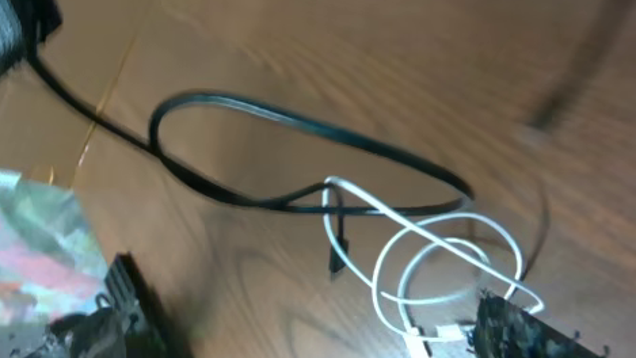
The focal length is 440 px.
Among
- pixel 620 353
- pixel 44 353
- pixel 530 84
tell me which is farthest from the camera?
pixel 530 84

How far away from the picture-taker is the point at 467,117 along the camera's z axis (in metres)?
0.396

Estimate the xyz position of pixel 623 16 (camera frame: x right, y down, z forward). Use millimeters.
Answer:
(222, -118, 337)

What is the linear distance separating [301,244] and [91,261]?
2.869 feet

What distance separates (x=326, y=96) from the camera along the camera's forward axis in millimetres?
512

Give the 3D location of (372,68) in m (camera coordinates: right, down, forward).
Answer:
(0.057, -0.118, 0.478)

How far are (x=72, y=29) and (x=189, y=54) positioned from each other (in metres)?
0.303

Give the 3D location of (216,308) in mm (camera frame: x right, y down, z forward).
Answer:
(-132, 167, 557)

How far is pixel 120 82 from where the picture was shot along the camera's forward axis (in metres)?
0.911

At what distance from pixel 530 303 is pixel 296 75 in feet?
1.191

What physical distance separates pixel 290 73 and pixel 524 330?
508 millimetres

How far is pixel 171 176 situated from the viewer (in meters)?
0.694

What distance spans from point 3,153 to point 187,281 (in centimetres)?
58.1

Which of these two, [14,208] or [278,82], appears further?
[14,208]

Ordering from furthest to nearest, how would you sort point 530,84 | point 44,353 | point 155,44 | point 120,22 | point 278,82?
point 120,22
point 155,44
point 278,82
point 530,84
point 44,353

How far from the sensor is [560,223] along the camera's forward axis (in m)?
0.332

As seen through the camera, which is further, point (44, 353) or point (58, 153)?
point (58, 153)

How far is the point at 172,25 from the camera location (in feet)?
2.637

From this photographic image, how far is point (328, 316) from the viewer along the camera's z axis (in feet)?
1.451

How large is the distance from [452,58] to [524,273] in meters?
0.200

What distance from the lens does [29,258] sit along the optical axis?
3.329 ft

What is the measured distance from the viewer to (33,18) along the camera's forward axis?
112mm

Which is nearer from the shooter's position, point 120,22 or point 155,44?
point 155,44
